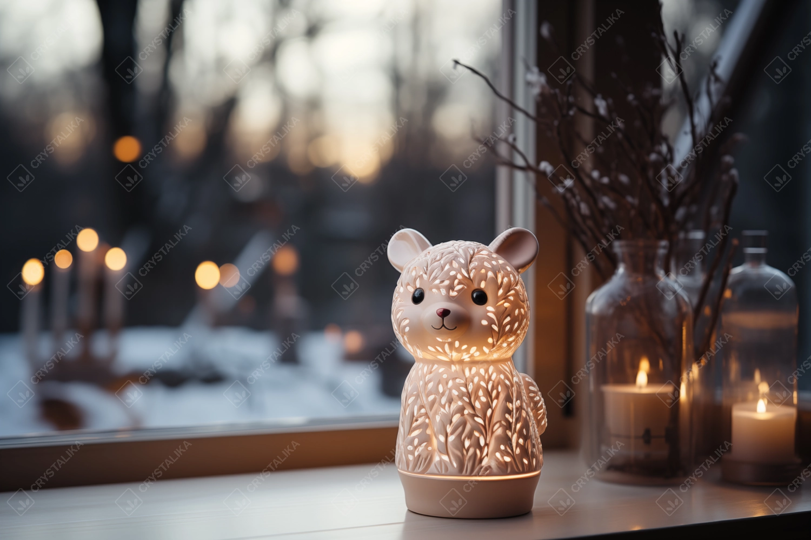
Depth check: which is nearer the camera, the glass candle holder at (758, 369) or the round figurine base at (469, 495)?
round figurine base
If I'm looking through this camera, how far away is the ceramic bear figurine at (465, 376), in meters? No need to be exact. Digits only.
0.71
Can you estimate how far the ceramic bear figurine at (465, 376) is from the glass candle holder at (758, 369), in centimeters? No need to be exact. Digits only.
29
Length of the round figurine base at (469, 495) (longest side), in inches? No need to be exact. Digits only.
3
